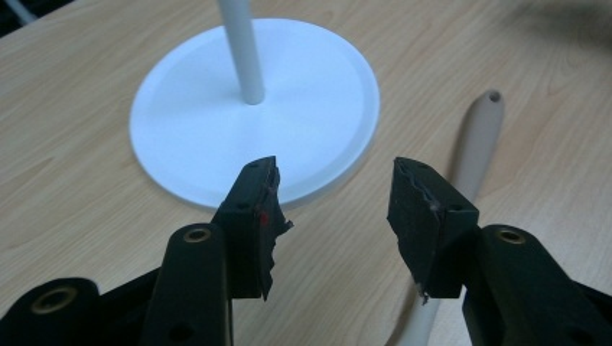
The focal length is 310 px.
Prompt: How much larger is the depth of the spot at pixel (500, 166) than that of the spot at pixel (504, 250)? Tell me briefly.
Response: Something like 17.1 cm.

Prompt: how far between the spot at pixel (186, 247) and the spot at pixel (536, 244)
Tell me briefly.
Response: Estimated: 7.6 cm.

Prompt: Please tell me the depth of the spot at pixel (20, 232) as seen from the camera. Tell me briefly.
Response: About 22.9 cm from the camera.

